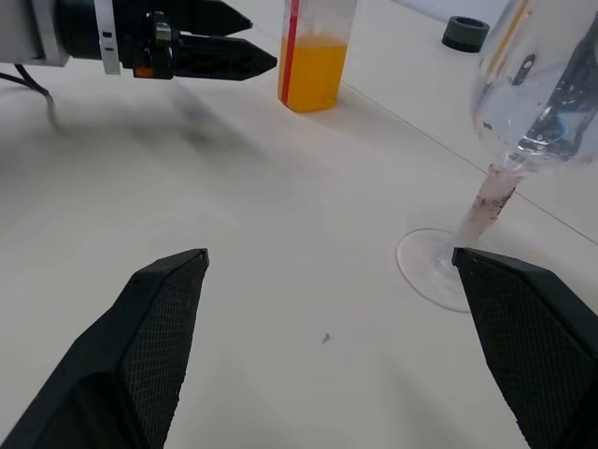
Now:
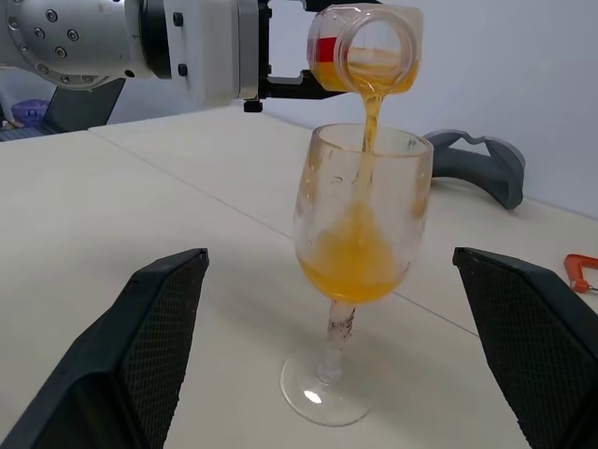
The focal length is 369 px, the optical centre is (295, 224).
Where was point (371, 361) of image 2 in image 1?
hidden
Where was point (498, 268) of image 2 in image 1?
on the gripper
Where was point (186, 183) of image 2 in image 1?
hidden
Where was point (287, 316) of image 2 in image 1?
[406, 195]
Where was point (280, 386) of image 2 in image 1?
[396, 258]
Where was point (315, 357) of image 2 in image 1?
[434, 241]
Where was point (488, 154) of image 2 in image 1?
out of view
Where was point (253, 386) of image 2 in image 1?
[367, 252]
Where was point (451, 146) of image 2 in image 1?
out of view
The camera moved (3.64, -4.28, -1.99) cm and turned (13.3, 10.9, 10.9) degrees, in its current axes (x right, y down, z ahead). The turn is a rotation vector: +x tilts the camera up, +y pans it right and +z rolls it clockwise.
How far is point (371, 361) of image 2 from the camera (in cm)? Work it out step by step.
Match in image 1: hidden, so can't triangulate
Estimated depth: about 26.9 cm
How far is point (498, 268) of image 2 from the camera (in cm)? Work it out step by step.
Match in image 1: it moves with the camera, so can't triangulate
Estimated depth: about 8.2 cm
